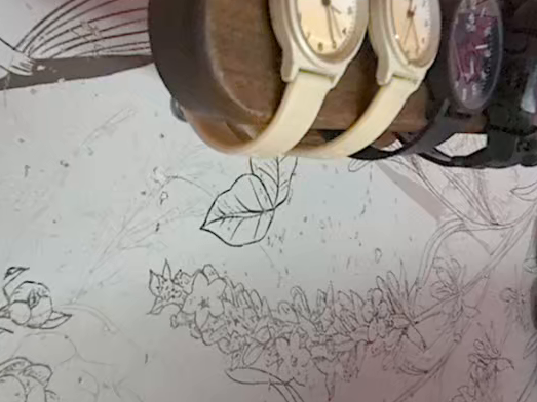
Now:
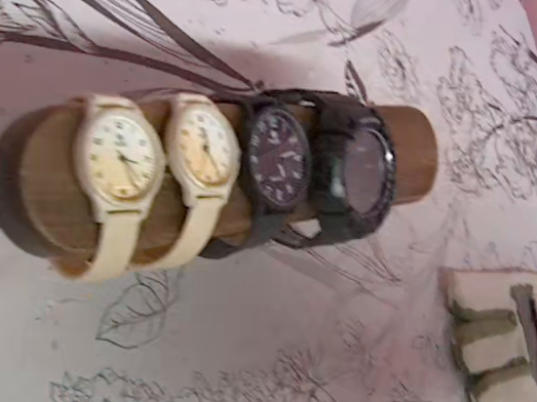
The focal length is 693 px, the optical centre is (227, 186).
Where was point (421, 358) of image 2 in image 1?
[506, 312]
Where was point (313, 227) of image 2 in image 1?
[476, 143]
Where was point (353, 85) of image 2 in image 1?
out of view
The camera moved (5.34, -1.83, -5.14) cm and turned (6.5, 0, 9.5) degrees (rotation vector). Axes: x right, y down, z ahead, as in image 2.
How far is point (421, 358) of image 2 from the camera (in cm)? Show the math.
Match in image 1: (506, 312)
Lens distortion: small, but non-square pixels can throw off triangulation
Depth by eye ≈ 46.2 cm
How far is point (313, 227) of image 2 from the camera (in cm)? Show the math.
Match in image 1: (476, 143)
Lens distortion: small
With the camera's turn undone = (476, 143) rotated by (-6.5, 0, -9.5) degrees = (471, 181)
Disparity in x = 471 − 313 = 158 px
Pixels from centre = 471 − 227 = 244 px
Depth = (focal length × move right − pixels from centre × move ahead) ÷ disparity = (693 × 5.34 − 244 × (-5.14)) ÷ 158 = (3700.62 − (-1254.16)) ÷ 158 = 4954.78 ÷ 158 = 31.4 cm
